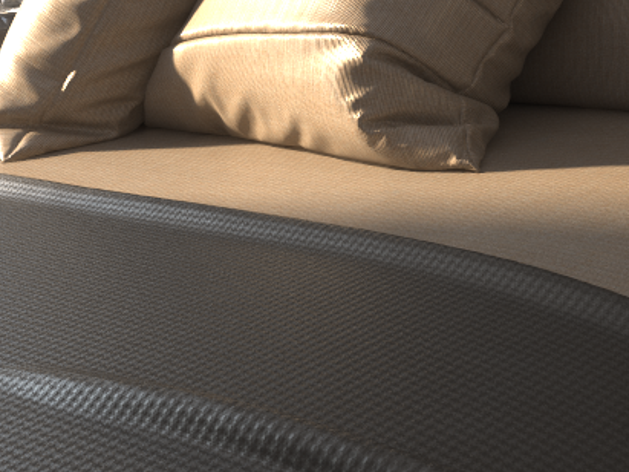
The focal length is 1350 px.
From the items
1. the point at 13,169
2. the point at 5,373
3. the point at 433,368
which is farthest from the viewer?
the point at 13,169

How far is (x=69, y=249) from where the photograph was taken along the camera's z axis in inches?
49.9

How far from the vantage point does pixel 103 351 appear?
3.30 feet

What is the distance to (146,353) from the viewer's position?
0.99m

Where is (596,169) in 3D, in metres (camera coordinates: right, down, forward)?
(0.29, -0.07, 1.39)

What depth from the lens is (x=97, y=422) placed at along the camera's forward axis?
35.3 inches

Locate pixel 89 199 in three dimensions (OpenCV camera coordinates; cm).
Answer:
(-22, -4, 141)

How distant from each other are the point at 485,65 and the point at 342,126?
0.19 m

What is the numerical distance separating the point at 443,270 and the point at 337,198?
0.35 metres

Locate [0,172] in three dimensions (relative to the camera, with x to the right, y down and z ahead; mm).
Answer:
(-381, -81, 1731)

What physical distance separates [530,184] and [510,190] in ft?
0.09

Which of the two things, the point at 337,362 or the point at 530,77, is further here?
the point at 530,77

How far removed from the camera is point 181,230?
1.28 meters

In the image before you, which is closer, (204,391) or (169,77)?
(204,391)

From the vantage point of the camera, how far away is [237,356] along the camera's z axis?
3.16ft

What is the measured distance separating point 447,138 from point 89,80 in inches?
22.2

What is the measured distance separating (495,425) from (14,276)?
0.52 m

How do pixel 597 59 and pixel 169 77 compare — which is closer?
pixel 597 59

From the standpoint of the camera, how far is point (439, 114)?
4.91 feet

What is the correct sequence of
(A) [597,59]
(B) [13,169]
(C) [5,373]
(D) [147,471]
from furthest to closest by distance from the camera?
1. (B) [13,169]
2. (A) [597,59]
3. (C) [5,373]
4. (D) [147,471]

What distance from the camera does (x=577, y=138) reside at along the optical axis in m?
1.54

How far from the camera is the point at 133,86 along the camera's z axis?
183cm

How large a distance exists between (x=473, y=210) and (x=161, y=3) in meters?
0.66
